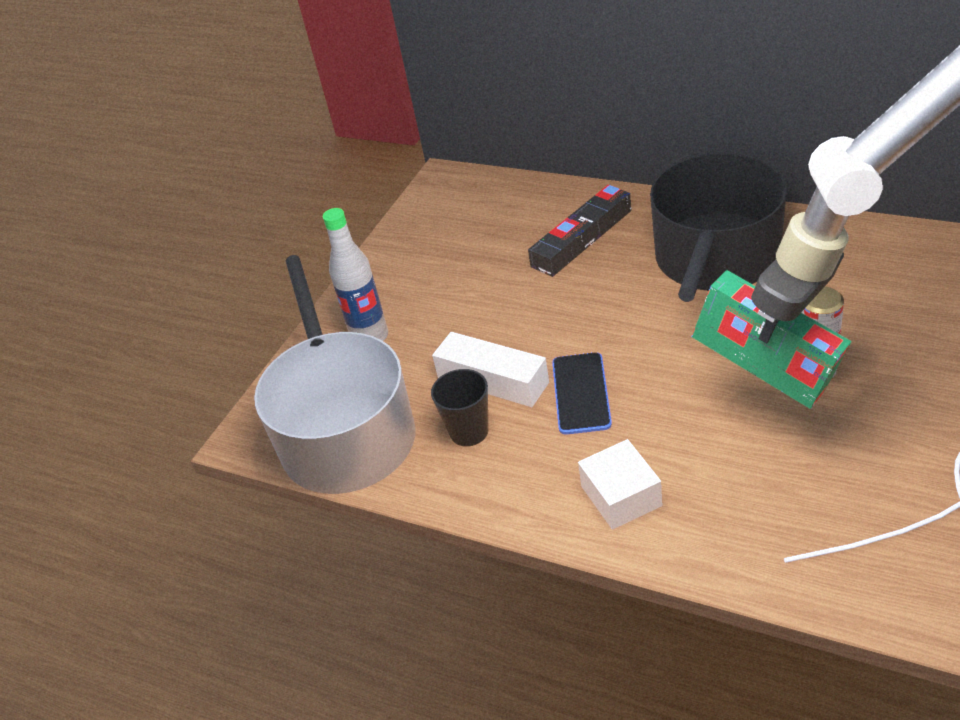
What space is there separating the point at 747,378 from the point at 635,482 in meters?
0.274

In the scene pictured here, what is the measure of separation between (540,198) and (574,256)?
0.611ft

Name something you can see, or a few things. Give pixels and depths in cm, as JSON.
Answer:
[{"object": "bottle", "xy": [353, 280], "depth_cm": 154.4}, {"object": "block", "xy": [495, 366], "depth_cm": 148.6}]

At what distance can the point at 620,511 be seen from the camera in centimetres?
129.9

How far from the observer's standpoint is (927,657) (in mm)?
1133

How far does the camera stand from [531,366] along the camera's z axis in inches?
58.06

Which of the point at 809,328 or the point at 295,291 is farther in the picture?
the point at 295,291

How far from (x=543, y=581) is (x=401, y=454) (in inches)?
37.60

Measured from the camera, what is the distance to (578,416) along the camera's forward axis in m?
1.452

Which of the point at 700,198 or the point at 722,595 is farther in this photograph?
the point at 700,198

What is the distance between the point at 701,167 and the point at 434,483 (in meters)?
0.677

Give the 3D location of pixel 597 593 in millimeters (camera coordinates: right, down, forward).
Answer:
(249, 495, 2254)

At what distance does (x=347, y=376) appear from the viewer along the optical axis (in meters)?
1.543

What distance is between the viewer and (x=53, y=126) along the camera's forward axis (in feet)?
13.707

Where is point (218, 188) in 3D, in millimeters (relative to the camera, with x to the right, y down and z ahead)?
(-901, -591, 3658)

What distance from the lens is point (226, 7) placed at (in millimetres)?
4754

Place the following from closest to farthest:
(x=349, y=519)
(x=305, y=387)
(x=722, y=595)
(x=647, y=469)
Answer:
(x=722, y=595), (x=647, y=469), (x=305, y=387), (x=349, y=519)

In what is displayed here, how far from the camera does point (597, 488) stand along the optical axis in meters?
1.304
